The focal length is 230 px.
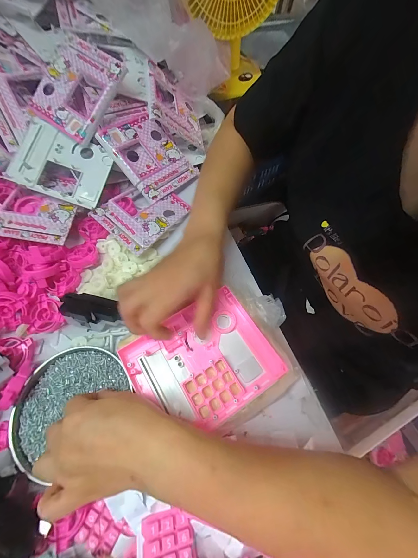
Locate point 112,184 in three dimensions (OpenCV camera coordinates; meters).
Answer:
(-0.181, -0.178, 0.433)

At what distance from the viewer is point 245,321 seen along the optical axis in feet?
1.004

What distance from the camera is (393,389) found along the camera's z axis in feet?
1.207

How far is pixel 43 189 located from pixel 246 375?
0.420 m

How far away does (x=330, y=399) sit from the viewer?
14.88 inches

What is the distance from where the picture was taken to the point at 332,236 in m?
0.242

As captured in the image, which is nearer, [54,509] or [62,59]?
[54,509]

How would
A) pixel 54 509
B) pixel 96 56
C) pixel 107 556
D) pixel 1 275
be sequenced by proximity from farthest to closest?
pixel 96 56 → pixel 1 275 → pixel 107 556 → pixel 54 509

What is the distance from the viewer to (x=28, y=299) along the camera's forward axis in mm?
321

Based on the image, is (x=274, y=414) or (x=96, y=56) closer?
(x=274, y=414)

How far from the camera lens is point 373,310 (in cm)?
21.1

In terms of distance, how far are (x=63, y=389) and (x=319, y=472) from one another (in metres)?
0.287

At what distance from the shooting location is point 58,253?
349mm

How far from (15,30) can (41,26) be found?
0.043 meters

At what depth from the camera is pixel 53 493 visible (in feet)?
0.670

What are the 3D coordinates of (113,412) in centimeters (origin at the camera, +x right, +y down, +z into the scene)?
(-8.5, 11.9, 20.4)

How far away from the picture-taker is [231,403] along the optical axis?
0.876 ft

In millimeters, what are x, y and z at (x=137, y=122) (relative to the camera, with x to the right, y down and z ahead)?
(-129, -284, 417)

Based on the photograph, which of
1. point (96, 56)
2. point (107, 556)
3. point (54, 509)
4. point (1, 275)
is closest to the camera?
point (54, 509)

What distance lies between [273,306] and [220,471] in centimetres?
20.0

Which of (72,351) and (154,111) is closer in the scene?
(72,351)

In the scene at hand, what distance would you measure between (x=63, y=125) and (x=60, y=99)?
0.043m

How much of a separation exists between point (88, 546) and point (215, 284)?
0.293m
